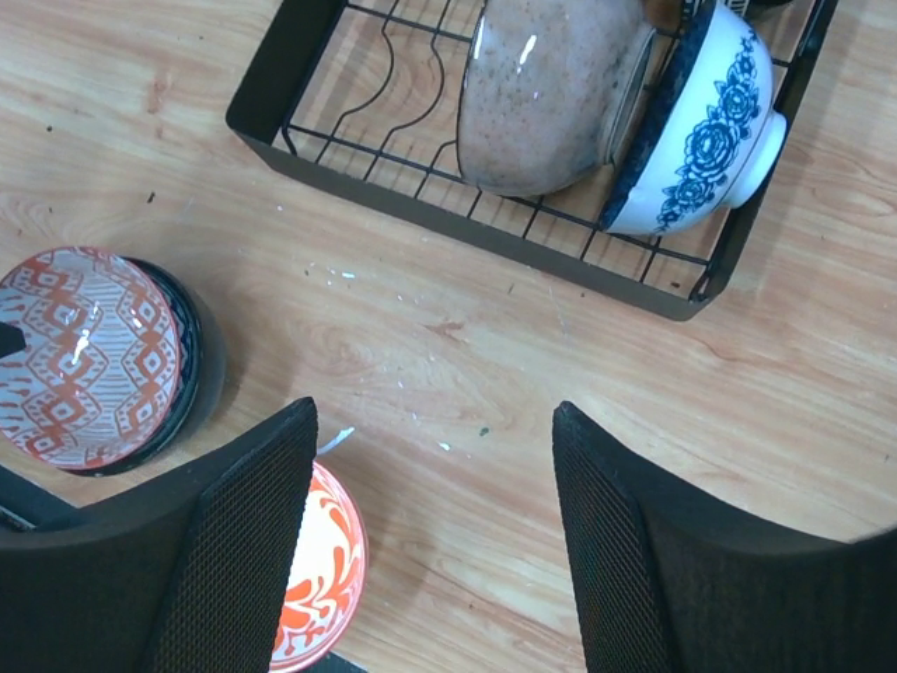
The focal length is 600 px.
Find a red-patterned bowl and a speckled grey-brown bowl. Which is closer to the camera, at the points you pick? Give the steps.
Red-patterned bowl: at (76, 393), depth ≈ 31.1 cm
Speckled grey-brown bowl: at (559, 49), depth ≈ 24.9 cm
Compare the depths: 24.9 < 31.1
Answer: speckled grey-brown bowl
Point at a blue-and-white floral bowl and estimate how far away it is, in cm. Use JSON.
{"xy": [712, 132], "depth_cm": 25.2}
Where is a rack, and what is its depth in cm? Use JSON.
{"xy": [345, 104], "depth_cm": 41.0}
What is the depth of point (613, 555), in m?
0.09
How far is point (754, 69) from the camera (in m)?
0.25
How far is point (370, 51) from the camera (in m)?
0.41
